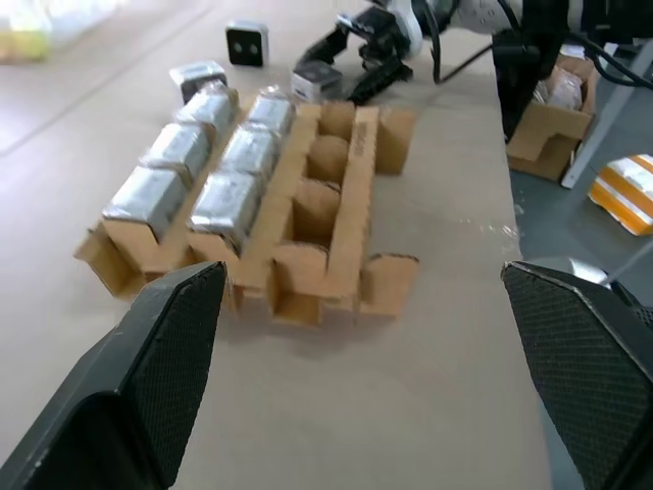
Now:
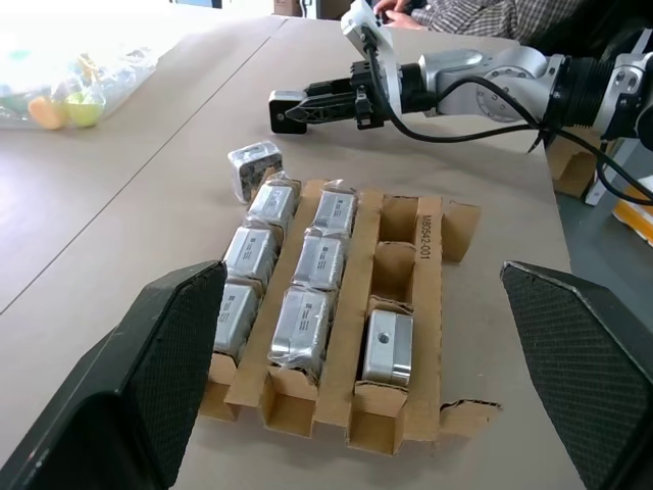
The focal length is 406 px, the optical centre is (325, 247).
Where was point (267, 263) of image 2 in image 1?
[197, 157]
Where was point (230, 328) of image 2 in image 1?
[150, 204]
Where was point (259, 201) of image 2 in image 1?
[193, 105]
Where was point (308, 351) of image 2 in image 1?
[229, 221]
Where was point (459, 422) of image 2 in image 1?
[382, 292]
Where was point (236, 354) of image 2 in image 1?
[156, 229]
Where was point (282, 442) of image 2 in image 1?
hidden
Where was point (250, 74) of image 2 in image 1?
[209, 22]
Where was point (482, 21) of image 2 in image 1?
out of view
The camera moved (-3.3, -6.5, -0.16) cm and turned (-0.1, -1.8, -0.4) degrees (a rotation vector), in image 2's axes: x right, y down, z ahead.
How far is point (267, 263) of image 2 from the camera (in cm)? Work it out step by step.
Same point in image 1: (197, 157)
Lens distortion: small
Without the rotation = (197, 157) rotated by (0.1, 1.8, 0.4) degrees = (211, 156)
Disparity in y = 156 - 263 = -107 px
Pixels from centre = 156 - 247 = -91 px
Depth = (focal length * move down - pixels from centre * move ahead) / disparity = (406 * (-6.5) - (-91) * (-0.16)) / (-107) = (-2639 - 14.56) / (-107) = -2653.56 / (-107) = 24.8 cm
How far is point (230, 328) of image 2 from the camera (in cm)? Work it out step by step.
Same point in image 1: (150, 204)
Lens distortion: small
Without the rotation = (150, 204) rotated by (0.1, 1.8, 0.4) degrees = (165, 203)
Disparity in y = 203 - 328 = -125 px
Pixels from centre = 203 - 247 = -44 px
Depth = (focal length * move down - pixels from centre * move ahead) / disparity = (406 * (-6.5) - (-44) * (-0.16)) / (-125) = (-2639 - 7.04) / (-125) = -2646.04 / (-125) = 21.2 cm
